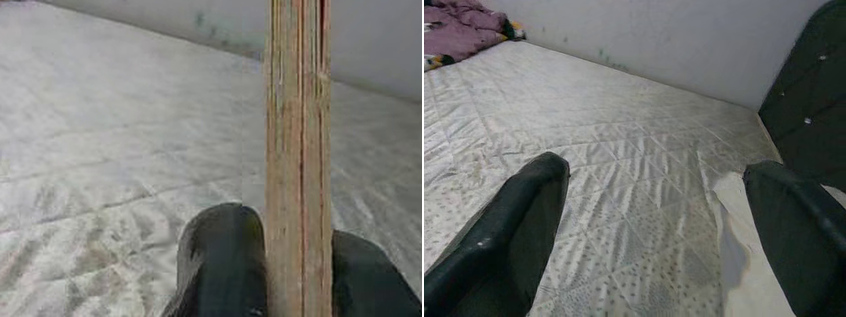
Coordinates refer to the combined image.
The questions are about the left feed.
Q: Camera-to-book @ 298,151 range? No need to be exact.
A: Close to 77 millimetres.
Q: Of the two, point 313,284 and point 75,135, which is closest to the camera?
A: That would be point 313,284.
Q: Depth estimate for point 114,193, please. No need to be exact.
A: It's roughly 780 millimetres from the lens.
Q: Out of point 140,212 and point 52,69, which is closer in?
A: Point 140,212 sits closer.
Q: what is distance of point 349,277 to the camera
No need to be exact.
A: Around 71 millimetres.
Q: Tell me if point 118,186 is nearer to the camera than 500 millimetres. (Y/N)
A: N.
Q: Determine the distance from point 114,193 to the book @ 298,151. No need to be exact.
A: Approximately 720 millimetres.
